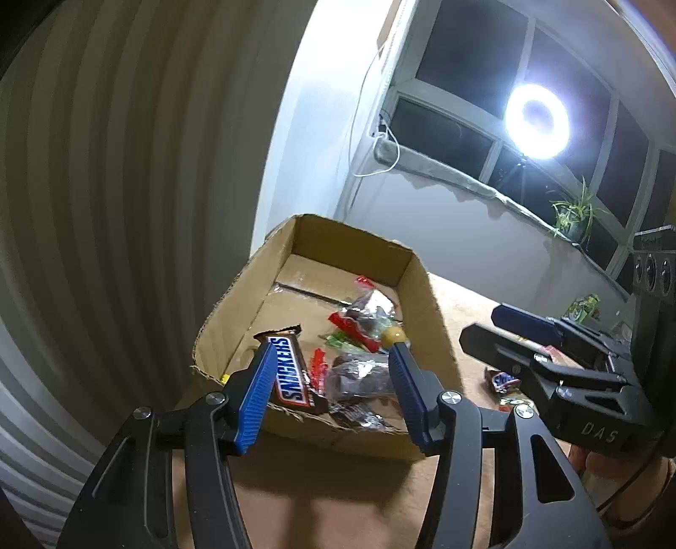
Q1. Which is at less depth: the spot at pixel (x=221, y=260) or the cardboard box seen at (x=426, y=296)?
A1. spot at pixel (x=221, y=260)

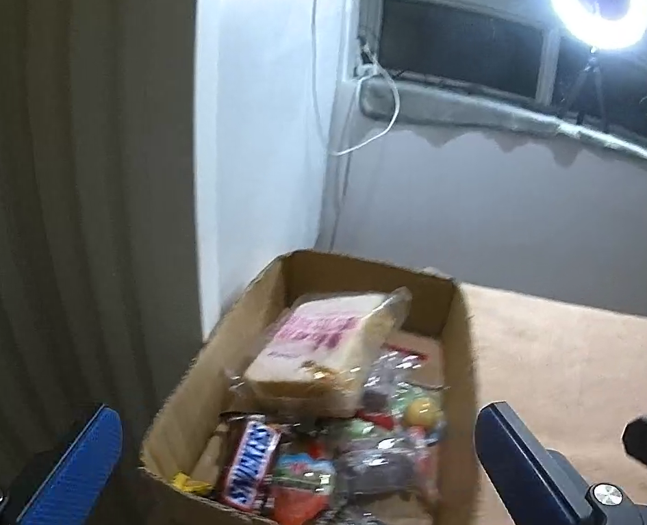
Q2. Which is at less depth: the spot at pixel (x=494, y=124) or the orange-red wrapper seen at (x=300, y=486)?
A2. orange-red wrapper seen at (x=300, y=486)

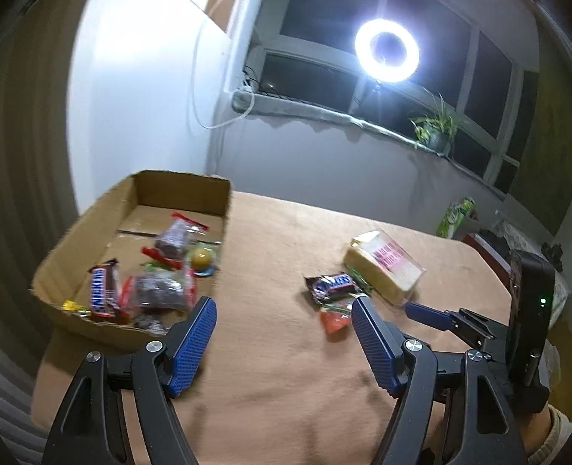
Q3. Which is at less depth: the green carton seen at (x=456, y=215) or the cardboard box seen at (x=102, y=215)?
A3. cardboard box

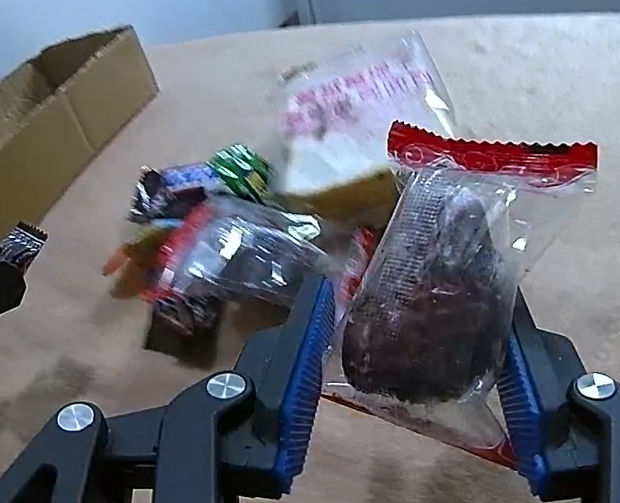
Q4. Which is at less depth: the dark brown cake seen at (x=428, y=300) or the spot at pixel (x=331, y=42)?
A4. dark brown cake seen at (x=428, y=300)

